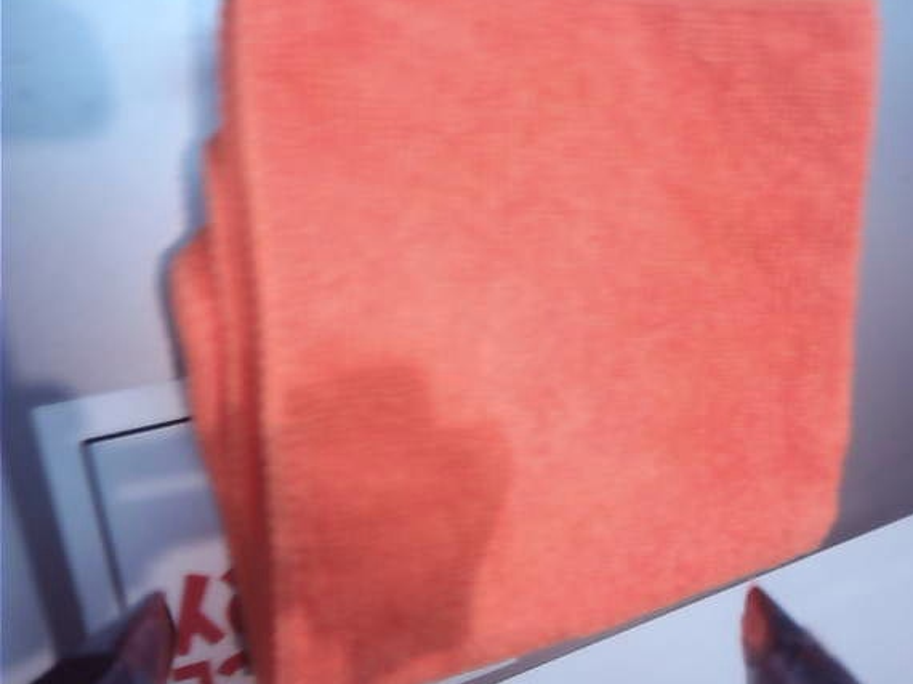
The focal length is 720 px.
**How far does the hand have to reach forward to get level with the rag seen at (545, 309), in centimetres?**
7.9

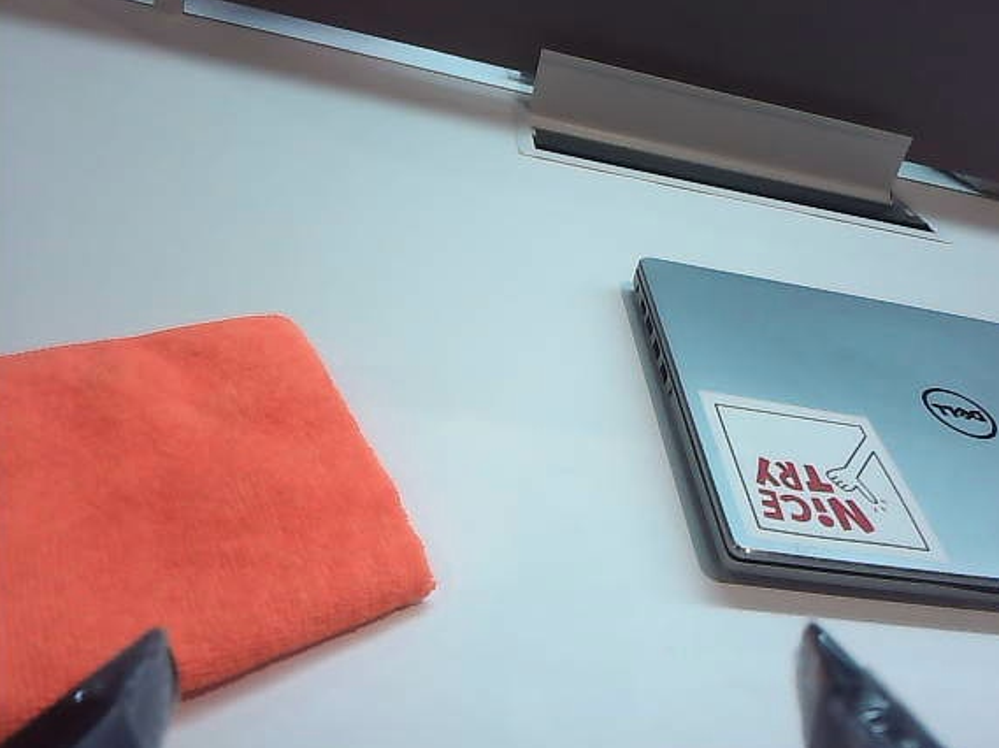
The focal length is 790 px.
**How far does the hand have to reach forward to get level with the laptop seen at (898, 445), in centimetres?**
25.0

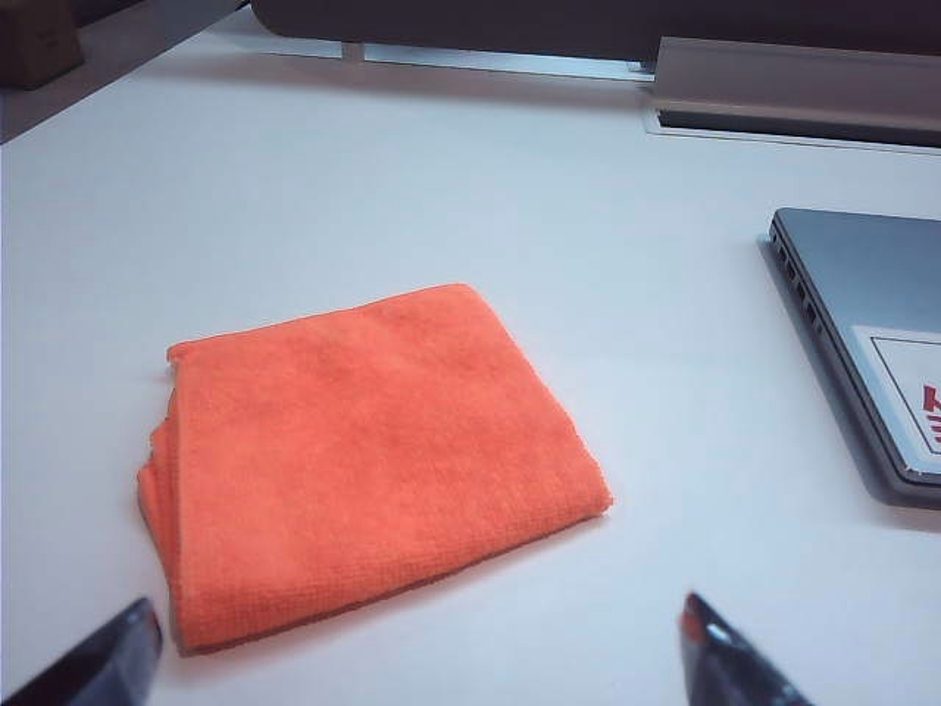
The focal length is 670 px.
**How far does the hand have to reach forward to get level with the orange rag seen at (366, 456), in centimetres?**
14.2

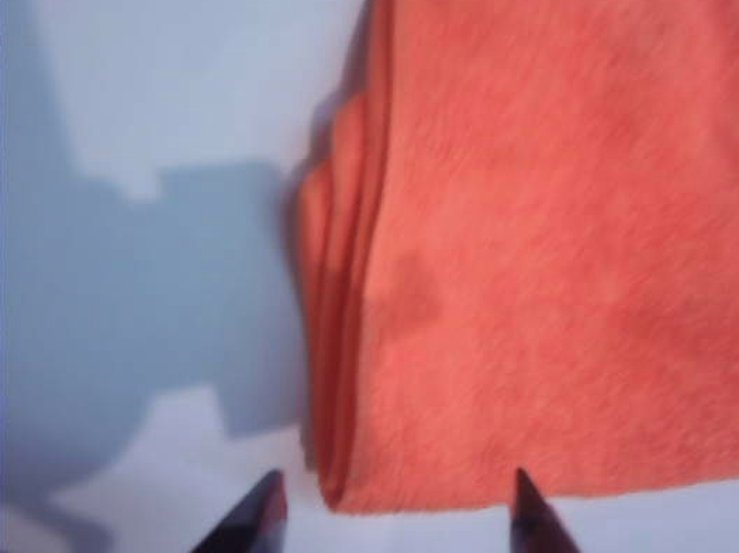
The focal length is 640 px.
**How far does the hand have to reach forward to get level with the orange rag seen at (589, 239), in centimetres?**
9.0

